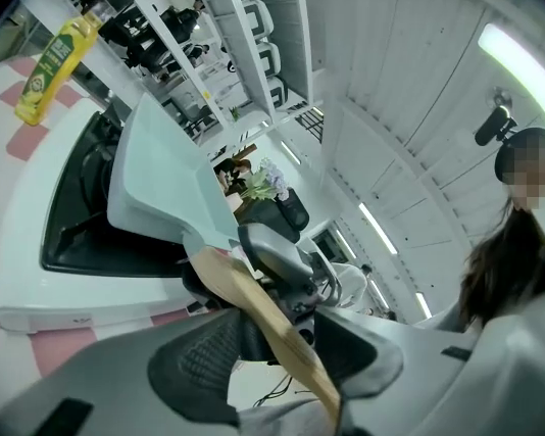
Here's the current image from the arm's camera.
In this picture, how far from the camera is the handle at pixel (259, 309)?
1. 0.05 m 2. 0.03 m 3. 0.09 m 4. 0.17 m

3

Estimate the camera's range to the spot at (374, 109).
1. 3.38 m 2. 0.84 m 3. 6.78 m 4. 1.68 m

4

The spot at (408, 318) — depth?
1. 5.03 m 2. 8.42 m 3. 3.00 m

3

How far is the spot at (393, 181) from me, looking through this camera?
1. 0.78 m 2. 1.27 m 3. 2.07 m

3

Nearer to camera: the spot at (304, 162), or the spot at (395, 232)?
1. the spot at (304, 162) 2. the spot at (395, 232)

2

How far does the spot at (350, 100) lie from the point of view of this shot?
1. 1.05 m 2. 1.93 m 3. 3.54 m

2

